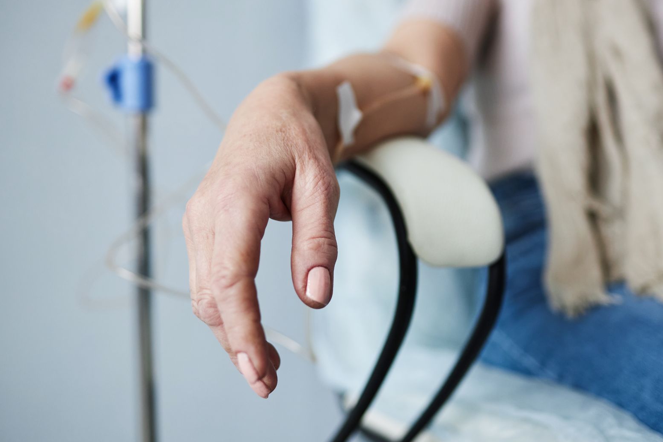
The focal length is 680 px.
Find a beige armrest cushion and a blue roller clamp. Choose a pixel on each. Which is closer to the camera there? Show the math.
Beige armrest cushion: at (440, 202), depth ≈ 47.0 cm
Blue roller clamp: at (131, 84), depth ≈ 67.5 cm
Compare the depths: 47.0 < 67.5
Closer to the camera: beige armrest cushion
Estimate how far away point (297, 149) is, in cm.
38.8
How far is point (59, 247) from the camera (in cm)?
84.8
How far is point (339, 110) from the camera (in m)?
0.52
